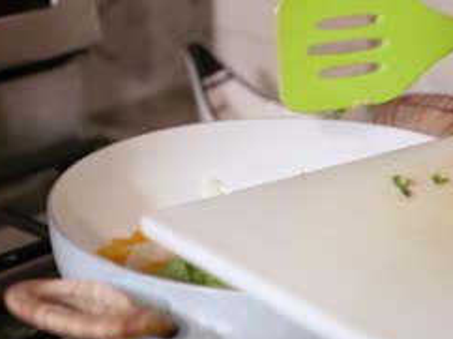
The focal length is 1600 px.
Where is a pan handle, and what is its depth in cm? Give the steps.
Position in the image: (85, 311)
Edge pixels: (4, 294), (175, 330)
Span in the image = √((175 - 4)² + (330 - 294)²) = 175 px
True span ≈ 11.3 cm
Distance = focal length × true span / span in the image = 1600 × 11.3 / 175 = 103.3 cm
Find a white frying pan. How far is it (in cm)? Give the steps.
Position in the image: (171, 304)
Edge pixels: (17, 315), (425, 139)
Span in the image = √((425 - 17)² + (315 - 139)²) = 444 px
True span ≈ 30.1 cm
Distance = focal length × true span / span in the image = 1600 × 30.1 / 444 = 108.5 cm
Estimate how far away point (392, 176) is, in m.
1.174
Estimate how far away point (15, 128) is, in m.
1.575
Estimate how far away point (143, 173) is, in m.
1.389
